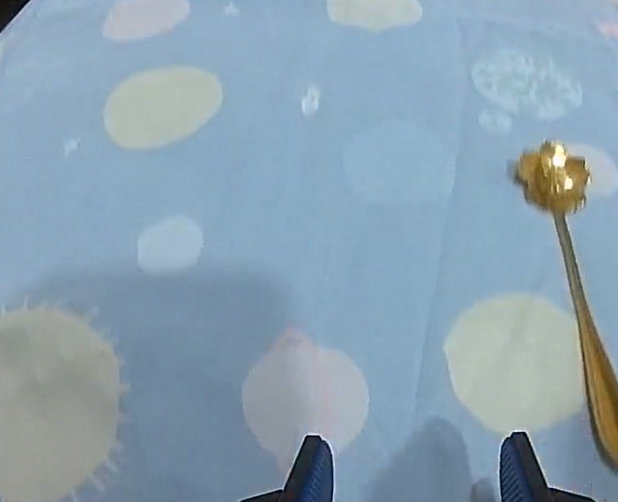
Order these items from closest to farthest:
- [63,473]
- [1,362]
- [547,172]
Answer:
1. [63,473]
2. [1,362]
3. [547,172]

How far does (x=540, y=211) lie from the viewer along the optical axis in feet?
0.621

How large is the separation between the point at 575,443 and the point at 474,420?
0.029 m

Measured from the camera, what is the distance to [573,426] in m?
0.141

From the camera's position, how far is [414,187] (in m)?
0.199

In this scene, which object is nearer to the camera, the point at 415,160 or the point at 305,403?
the point at 305,403

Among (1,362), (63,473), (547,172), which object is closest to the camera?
(63,473)

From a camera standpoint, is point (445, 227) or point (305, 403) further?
point (445, 227)

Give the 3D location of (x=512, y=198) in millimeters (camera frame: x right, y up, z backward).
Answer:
(71, 19, -193)

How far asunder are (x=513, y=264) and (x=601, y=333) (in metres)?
0.036

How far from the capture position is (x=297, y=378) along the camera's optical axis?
15.7cm

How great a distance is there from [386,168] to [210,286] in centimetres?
7.6

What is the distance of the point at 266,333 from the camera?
167 millimetres

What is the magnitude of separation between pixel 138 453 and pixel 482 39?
0.233 m

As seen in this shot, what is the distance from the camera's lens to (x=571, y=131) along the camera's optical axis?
21.5cm

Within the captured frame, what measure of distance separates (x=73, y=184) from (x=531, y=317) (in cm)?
17.4

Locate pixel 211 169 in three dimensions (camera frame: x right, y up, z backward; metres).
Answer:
(-0.037, 0.030, -0.210)

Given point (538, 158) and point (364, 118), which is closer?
point (538, 158)

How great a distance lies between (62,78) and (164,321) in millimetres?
161

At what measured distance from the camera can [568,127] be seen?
217mm

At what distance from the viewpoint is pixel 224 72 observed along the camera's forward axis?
0.248 metres

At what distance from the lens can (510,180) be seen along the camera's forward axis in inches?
7.84

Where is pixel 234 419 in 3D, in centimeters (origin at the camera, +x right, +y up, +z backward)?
(-2.1, -4.5, -15.0)
